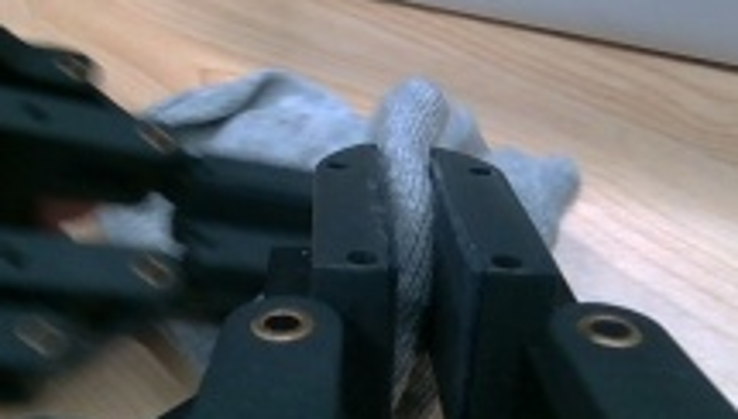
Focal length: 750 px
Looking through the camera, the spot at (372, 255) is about 8 cm away.
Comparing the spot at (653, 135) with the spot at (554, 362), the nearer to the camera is the spot at (554, 362).
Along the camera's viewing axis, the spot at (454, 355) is 8 cm out.
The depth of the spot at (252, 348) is 7 cm.
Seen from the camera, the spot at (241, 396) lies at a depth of 6 cm.
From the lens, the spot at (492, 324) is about 8 cm away.
